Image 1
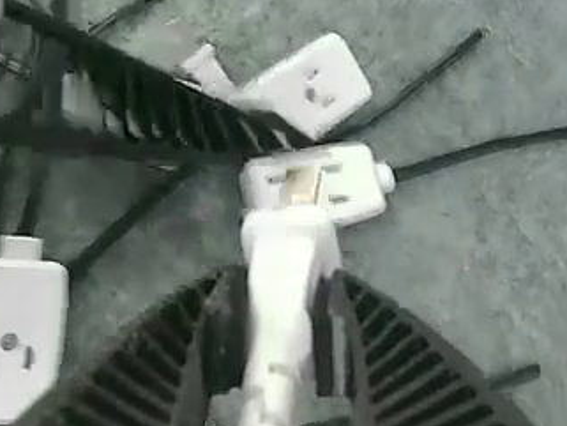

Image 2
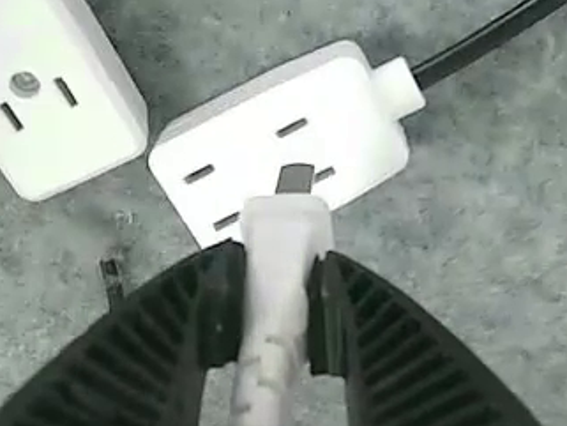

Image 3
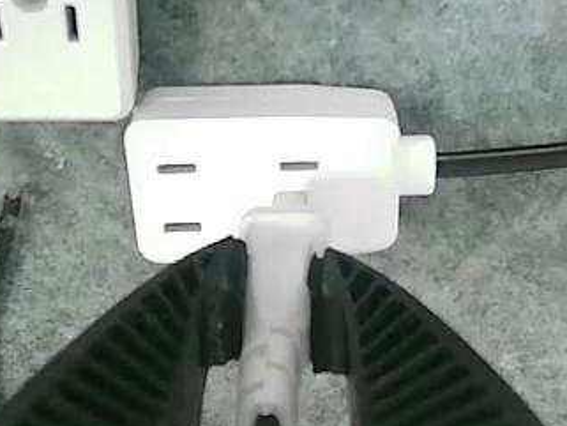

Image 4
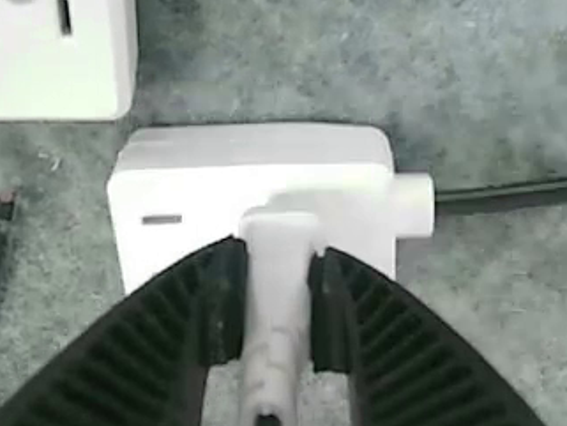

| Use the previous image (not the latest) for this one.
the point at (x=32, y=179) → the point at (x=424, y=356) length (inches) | 3.9 |
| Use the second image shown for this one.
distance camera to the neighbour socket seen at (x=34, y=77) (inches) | 6.2 |
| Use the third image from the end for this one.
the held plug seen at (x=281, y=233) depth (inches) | 5.3 |
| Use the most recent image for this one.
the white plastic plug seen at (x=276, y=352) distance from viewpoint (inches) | 4.7 |
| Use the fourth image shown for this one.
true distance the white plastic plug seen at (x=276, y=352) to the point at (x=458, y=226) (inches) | 2.1 |
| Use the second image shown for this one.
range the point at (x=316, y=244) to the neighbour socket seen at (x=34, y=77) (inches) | 2.7 |
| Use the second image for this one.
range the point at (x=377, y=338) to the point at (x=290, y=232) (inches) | 1.2 |
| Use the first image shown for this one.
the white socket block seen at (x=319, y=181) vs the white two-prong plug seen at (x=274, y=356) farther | white socket block |
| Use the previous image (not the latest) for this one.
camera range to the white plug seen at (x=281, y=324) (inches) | 4.9 |
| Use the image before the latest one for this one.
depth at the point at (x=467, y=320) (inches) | 7.0 |
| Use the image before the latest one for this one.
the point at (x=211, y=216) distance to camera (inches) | 5.8 |
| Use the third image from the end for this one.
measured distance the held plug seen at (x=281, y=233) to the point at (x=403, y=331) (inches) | 1.3 |
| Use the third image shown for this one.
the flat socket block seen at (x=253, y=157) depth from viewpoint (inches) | 5.6 |
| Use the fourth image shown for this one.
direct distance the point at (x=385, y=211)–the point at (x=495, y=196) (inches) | 1.1 |
